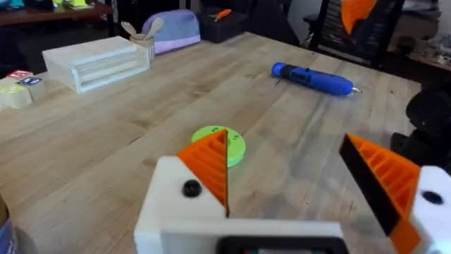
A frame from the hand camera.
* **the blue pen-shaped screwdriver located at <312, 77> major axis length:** 24.0 centimetres.
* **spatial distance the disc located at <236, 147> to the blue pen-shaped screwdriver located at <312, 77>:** 36.3 centimetres.
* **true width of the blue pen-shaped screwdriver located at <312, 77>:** 4.5 centimetres.
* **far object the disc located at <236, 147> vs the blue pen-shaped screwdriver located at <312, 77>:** The blue pen-shaped screwdriver.
